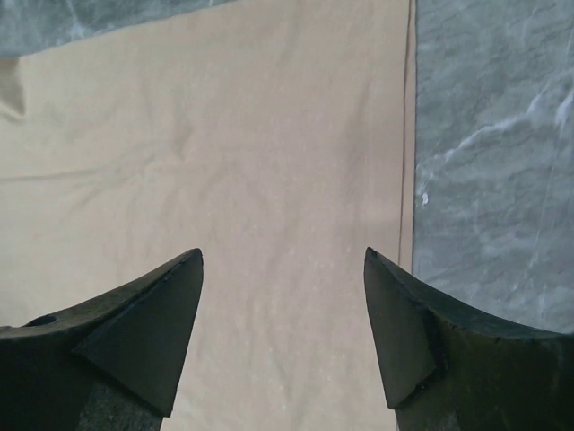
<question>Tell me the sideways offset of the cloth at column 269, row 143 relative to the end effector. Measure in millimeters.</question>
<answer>Left 14 millimeters</answer>
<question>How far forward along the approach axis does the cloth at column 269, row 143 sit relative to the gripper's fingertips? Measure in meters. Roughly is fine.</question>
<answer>~0.12 meters</answer>
